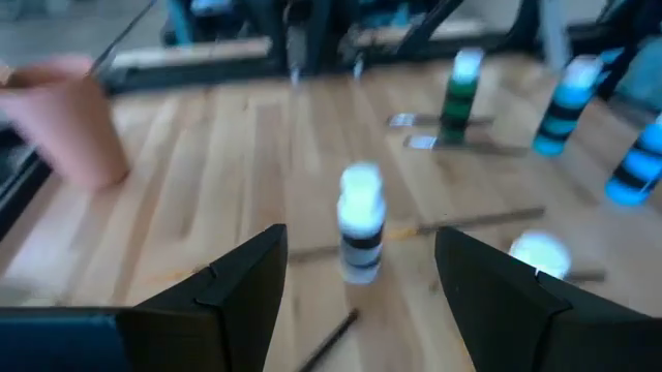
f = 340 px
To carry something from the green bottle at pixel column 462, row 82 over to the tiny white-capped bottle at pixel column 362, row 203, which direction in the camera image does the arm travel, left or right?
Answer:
Left
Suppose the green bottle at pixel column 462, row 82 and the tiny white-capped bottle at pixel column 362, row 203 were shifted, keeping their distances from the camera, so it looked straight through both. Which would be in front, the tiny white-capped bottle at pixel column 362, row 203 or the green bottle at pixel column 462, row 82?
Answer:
The tiny white-capped bottle
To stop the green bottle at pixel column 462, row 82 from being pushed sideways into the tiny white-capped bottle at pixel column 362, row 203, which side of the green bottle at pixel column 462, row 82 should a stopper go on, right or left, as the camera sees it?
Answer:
Left
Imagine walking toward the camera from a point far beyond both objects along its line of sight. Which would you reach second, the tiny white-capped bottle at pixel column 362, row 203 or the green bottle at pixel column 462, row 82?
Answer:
The tiny white-capped bottle
